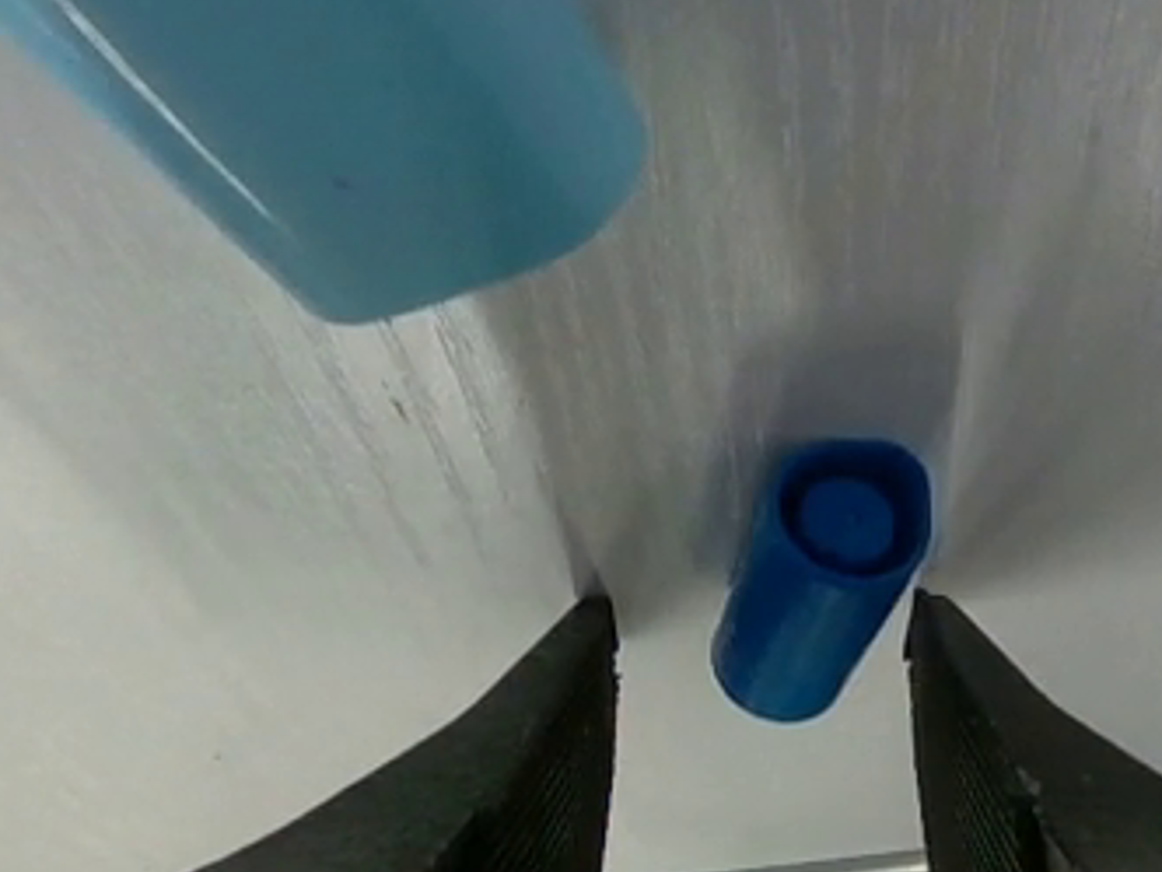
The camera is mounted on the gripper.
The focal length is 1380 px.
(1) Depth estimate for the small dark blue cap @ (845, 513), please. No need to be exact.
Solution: 0.13 m
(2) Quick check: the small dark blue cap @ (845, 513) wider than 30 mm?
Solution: no
